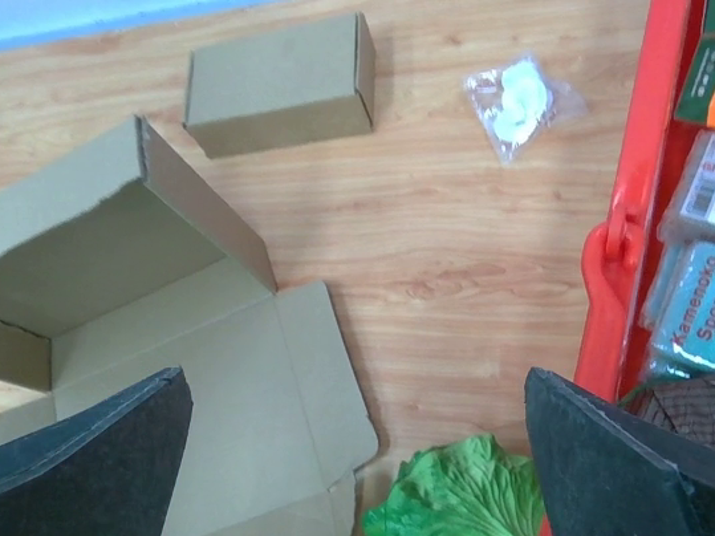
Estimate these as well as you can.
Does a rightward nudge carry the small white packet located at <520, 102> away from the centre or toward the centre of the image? away from the centre
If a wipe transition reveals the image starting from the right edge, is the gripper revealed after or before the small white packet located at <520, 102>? after
